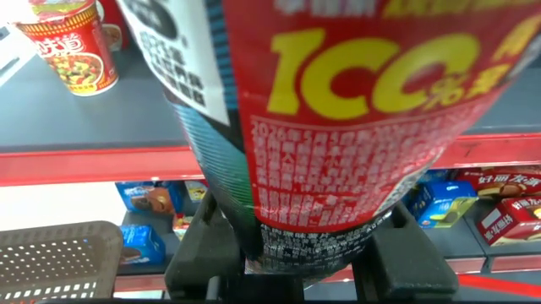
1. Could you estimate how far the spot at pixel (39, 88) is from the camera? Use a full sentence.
Measured from the camera, the spot at pixel (39, 88) is 335 mm away.
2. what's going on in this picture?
a dark gripper is holding a large red package with printed text in front of store-style shelves stocked with boxed snacks and a cup of instant noodles.
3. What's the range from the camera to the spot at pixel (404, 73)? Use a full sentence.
The spot at pixel (404, 73) sits 32 mm from the camera.
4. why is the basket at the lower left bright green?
it's not green, the basket is a grayish brown.
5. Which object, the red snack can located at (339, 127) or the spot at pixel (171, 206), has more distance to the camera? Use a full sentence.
Between the red snack can located at (339, 127) and the spot at pixel (171, 206), the more distant from the lens is the spot at pixel (171, 206).
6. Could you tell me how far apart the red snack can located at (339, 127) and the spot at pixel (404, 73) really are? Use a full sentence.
Measured point to point, the red snack can located at (339, 127) and the spot at pixel (404, 73) are 10 mm apart.
